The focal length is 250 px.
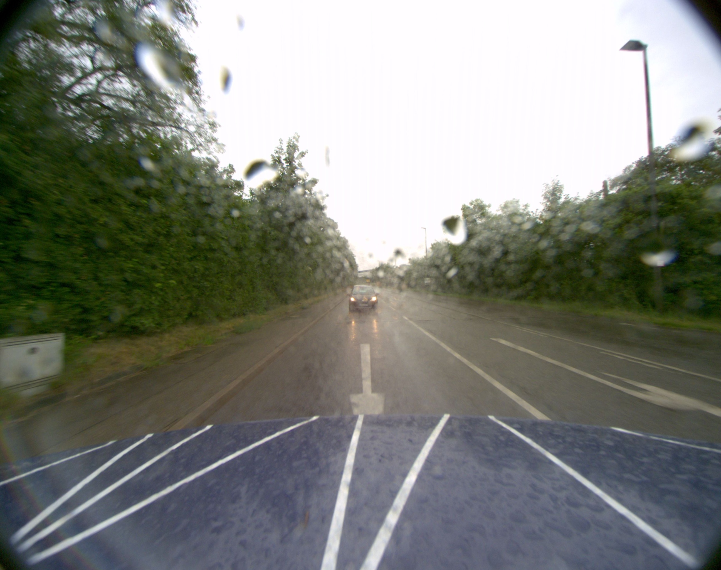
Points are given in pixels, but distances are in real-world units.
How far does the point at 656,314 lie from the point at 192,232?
16.3 m

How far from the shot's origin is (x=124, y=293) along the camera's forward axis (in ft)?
18.7

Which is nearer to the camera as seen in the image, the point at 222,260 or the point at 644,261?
the point at 222,260

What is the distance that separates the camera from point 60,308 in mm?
4290

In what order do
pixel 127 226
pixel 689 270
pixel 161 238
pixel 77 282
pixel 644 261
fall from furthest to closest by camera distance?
1. pixel 644 261
2. pixel 689 270
3. pixel 161 238
4. pixel 127 226
5. pixel 77 282

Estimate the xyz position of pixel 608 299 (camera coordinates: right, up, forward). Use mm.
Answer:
(10422, -480, 10711)

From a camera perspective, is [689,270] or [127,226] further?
[689,270]

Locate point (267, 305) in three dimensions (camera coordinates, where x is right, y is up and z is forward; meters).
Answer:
(-5.13, -0.96, 13.71)

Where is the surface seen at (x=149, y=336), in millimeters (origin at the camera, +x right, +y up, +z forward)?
(-5019, -1160, 5983)

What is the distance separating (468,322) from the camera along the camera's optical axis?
968cm

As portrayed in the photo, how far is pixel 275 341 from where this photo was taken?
7.37 metres

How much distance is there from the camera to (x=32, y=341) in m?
3.88

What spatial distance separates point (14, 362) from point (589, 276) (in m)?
18.0

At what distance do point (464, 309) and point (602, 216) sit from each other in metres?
6.77

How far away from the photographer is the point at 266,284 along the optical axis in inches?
558

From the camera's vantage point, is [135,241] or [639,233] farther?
[639,233]

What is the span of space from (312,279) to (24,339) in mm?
21998

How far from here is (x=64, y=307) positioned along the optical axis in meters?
4.38

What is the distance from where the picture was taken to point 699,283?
28.2 feet

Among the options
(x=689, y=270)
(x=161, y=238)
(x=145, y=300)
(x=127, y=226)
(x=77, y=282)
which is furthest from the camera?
(x=689, y=270)

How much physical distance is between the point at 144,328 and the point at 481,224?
74.8 feet

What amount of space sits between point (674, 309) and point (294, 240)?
62.7 feet

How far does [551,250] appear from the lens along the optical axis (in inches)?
539
